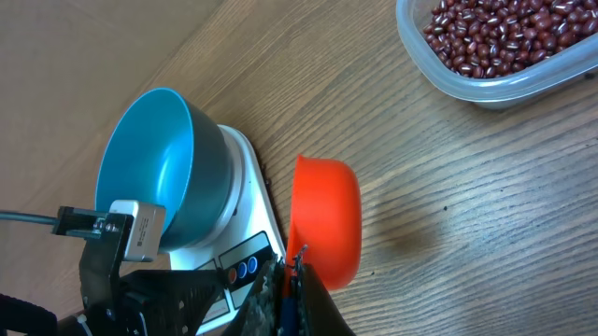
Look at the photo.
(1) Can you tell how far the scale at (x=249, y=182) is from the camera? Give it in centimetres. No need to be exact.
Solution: roughly 31 centimetres
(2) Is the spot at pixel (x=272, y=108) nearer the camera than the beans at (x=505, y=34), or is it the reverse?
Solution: the beans at (x=505, y=34)
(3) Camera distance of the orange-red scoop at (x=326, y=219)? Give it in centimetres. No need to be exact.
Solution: roughly 12 centimetres
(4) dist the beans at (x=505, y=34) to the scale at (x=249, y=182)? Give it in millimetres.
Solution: roughly 238 millimetres
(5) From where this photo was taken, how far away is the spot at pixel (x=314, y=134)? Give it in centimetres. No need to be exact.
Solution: roughly 31 centimetres
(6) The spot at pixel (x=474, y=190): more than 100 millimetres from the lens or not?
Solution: yes
